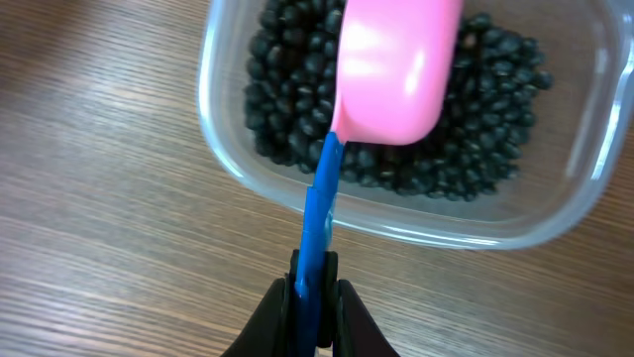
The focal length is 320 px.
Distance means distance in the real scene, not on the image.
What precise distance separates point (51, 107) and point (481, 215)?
0.246 metres

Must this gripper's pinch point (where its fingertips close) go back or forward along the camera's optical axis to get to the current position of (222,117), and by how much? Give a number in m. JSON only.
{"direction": "forward", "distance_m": 0.026}

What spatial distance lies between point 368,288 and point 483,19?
16.0 centimetres

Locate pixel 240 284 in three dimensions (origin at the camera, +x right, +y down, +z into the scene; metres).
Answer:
(-0.046, 0.066, 0.201)

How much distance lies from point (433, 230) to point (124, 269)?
7.27 inches

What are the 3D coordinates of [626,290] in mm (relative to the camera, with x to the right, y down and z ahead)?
(200, 72, 204)

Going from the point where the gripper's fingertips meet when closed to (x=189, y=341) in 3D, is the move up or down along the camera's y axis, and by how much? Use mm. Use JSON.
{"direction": "down", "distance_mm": 70}

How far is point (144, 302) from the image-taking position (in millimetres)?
201

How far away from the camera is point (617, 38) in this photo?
0.388ft

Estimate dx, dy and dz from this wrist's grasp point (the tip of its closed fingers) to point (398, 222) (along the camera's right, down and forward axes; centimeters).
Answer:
(3.2, -1.8, 2.7)

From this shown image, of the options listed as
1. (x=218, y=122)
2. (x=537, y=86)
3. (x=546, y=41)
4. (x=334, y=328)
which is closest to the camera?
(x=334, y=328)

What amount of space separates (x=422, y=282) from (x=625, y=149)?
148 mm

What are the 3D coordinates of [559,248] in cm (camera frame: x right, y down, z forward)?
(15.5, 4.4, 20.1)

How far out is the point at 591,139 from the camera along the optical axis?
0.124 m

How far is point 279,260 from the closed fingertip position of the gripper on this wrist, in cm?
10.8

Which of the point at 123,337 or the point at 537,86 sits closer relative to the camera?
the point at 537,86

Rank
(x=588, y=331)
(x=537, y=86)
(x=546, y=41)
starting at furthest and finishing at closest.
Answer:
(x=588, y=331) > (x=546, y=41) > (x=537, y=86)

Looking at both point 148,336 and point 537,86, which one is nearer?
point 537,86

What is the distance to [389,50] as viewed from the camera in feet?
0.377

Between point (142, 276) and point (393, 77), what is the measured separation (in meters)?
0.187

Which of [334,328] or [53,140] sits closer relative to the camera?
[334,328]

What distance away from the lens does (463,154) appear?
161 millimetres

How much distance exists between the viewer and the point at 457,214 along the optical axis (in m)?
0.158

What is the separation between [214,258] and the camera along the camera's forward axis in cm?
19.9

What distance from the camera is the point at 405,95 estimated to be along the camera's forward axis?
11.8 centimetres

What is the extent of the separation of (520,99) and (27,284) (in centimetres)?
30.1

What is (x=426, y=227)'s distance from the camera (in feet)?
0.401
